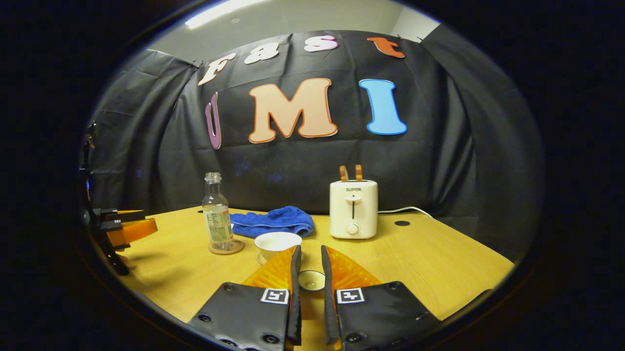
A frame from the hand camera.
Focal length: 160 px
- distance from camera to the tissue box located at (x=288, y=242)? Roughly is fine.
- I'd need a view that shows the tissue box, and this one doesn't.
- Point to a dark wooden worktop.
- I can't answer that: there isn't a dark wooden worktop in the photo.
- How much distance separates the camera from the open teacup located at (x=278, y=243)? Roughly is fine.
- 11 inches
